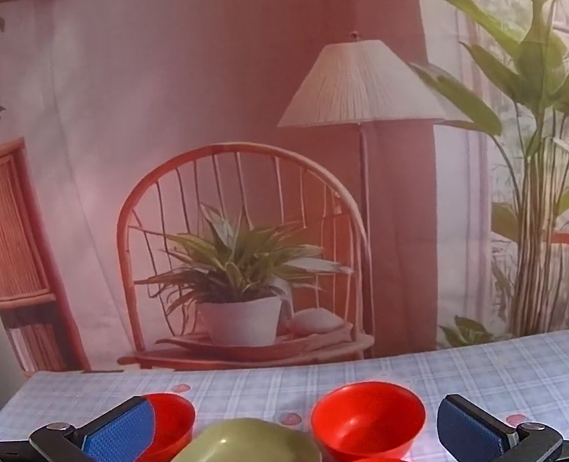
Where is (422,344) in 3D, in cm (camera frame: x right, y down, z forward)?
(24.3, 19.5, 72.2)

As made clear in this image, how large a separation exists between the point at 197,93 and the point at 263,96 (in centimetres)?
9.9

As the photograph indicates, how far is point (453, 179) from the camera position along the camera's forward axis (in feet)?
2.075

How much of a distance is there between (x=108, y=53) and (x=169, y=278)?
38.6 cm

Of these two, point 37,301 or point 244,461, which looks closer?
point 244,461

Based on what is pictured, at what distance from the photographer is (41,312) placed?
0.738m

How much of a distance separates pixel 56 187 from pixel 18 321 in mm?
299

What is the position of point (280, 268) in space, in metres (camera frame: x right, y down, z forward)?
(-0.006, 0.060, 0.690)

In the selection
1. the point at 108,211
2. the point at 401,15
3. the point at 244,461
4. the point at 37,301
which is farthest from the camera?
the point at 37,301

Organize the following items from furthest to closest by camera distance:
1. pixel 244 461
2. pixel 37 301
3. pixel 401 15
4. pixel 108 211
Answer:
pixel 37 301 → pixel 108 211 → pixel 401 15 → pixel 244 461

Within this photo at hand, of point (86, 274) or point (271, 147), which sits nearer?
point (271, 147)

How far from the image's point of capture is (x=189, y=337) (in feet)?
2.417

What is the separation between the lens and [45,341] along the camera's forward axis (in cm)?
75.2

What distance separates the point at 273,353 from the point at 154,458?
358 millimetres

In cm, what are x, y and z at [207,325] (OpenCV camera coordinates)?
(-13.2, 16.0, 72.5)

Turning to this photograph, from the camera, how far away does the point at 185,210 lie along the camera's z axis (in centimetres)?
67.1

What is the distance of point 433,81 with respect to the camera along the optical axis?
23.28 inches

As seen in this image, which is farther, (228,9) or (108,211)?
(108,211)

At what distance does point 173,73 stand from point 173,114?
0.208 ft

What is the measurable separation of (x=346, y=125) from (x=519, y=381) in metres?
0.427

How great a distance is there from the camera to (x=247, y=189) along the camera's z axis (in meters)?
0.656

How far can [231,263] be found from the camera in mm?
691

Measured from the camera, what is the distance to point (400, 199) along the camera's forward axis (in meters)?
0.649
